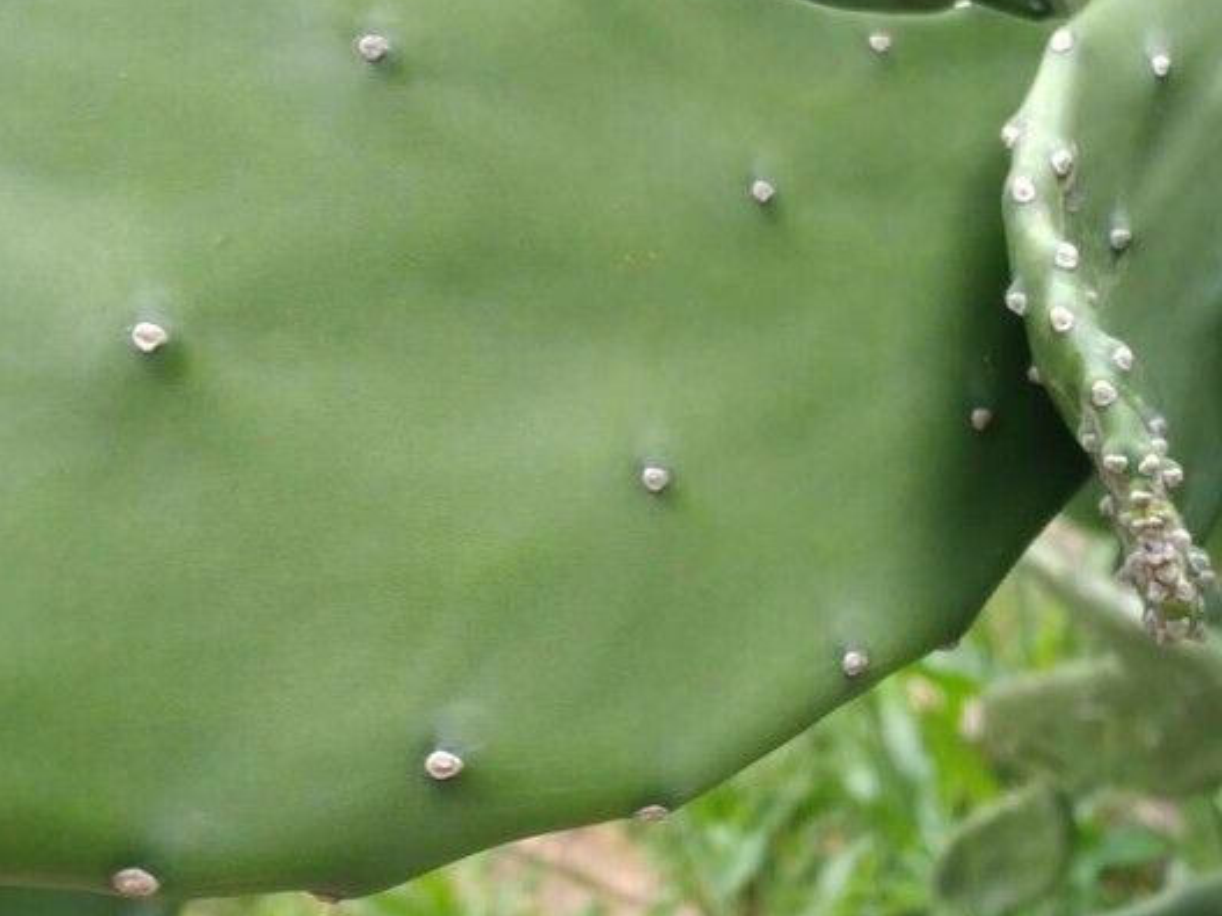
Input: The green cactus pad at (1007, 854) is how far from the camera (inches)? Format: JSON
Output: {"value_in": 44.8}
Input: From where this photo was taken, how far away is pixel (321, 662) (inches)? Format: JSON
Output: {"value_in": 24.2}
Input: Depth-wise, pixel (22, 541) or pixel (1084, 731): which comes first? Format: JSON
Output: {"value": "pixel (22, 541)"}
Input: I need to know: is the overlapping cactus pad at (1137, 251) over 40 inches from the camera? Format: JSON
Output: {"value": false}
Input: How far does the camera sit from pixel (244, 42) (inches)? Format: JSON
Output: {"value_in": 25.0}
